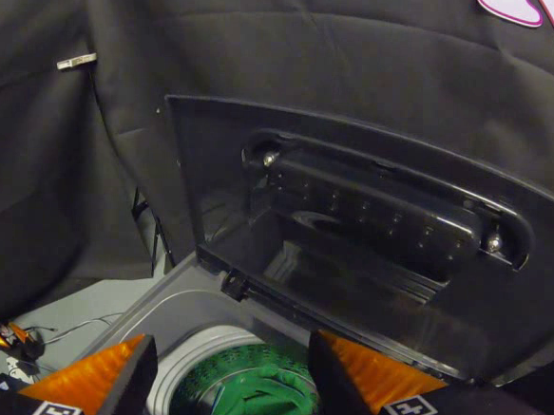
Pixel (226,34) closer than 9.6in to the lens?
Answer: no
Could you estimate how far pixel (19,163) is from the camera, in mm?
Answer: Around 632mm.
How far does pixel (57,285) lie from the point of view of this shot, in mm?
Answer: I'd estimate 1002mm.
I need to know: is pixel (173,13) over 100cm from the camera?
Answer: no
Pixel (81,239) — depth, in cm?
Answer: It's about 94.1cm away.
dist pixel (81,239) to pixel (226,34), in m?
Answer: Estimated: 0.903m.
